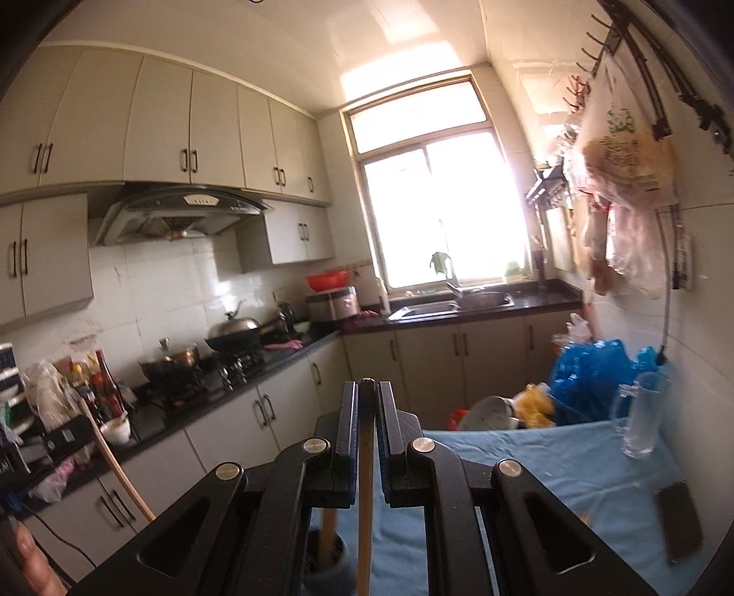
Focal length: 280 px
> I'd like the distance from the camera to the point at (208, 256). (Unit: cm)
149.2 cm, roughly.
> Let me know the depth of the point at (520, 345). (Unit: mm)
Maybe 1292 mm.
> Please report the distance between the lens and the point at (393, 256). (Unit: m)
I'd estimate 2.172 m.
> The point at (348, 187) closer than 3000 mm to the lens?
Yes.
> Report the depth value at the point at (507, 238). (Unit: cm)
The depth is 174.0 cm.
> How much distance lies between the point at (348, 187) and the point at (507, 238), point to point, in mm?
Close to 1264 mm.
